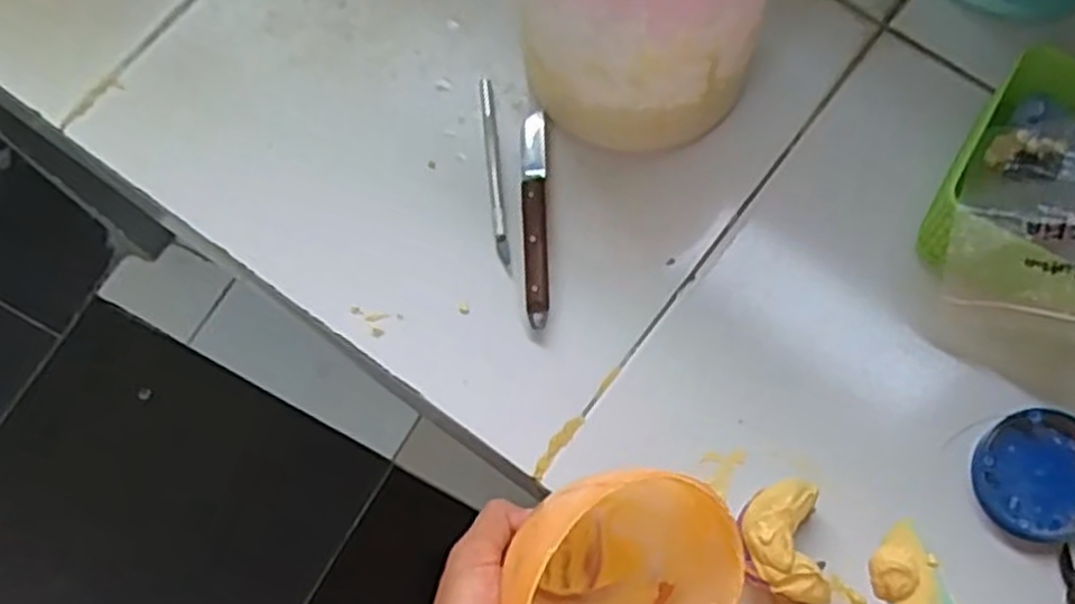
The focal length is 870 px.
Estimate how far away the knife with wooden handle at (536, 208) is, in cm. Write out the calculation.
Edge pixels: (533, 112), (536, 332)
True size across the line of sight: about 14.3 cm
Size in the image = sqrt((536 - 533)^2 + (332 - 112)^2) = 220 px
Distance from the camera = focal length * true size / size in the image = 870 * 14.3 / 220 = 56.5 cm
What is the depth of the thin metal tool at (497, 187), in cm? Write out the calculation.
Edge pixels: (484, 77), (505, 270)
True size across the line of sight: about 12.8 cm
Size in the image = sqrt((505 - 484)^2 + (270 - 77)^2) = 194 px
Distance from the camera = focal length * true size / size in the image = 870 * 12.8 / 194 = 57.4 cm
